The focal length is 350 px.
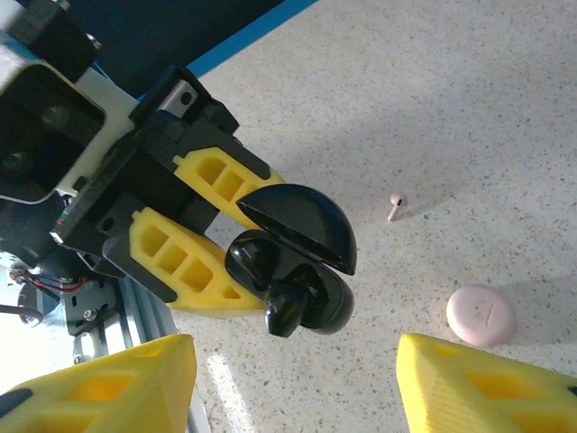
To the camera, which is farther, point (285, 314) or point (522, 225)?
point (522, 225)

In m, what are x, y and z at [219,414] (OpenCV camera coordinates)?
(-0.064, 0.176, 0.318)

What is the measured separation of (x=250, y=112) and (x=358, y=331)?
35.5cm

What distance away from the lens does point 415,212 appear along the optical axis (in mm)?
358

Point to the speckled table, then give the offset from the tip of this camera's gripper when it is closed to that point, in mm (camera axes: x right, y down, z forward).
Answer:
(379, 108), offset (112, -176, 353)

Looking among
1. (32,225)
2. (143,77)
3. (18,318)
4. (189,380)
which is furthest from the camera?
(143,77)

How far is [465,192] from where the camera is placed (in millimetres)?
351

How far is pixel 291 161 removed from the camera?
0.447m

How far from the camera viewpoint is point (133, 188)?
150mm

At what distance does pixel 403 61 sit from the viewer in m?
0.476

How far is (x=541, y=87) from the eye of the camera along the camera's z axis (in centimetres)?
38.6

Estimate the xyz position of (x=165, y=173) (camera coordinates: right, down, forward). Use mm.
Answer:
(-54, -20, 154)

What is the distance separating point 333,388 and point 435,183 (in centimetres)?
22.6

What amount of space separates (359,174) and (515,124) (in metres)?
0.172

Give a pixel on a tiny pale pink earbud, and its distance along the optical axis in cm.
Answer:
(395, 206), 35.8 cm

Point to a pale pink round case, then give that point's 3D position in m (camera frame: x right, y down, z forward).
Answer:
(480, 314), at (0.150, 0.074, 0.274)

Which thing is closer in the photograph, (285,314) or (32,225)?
(285,314)

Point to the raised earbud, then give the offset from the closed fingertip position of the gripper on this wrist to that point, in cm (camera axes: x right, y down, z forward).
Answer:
[287, 311], offset (-0.2, -0.8, 0.9)

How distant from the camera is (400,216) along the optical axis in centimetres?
36.1

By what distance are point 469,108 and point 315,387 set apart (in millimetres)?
343

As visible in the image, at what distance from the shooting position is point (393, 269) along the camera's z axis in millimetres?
336
